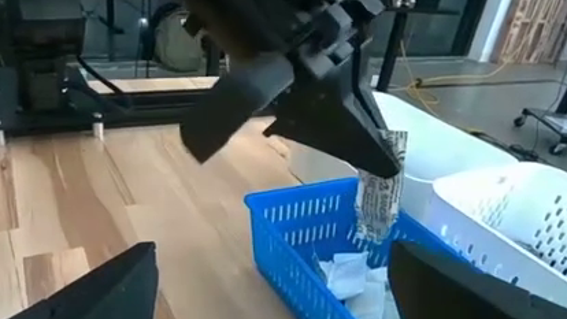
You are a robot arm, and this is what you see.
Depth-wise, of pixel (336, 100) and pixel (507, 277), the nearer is pixel (336, 100).
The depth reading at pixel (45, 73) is 47.5cm.
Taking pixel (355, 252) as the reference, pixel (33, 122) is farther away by 9.1cm.
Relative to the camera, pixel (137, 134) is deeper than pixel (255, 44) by 29.5cm.
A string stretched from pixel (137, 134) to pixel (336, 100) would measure 35.4cm.
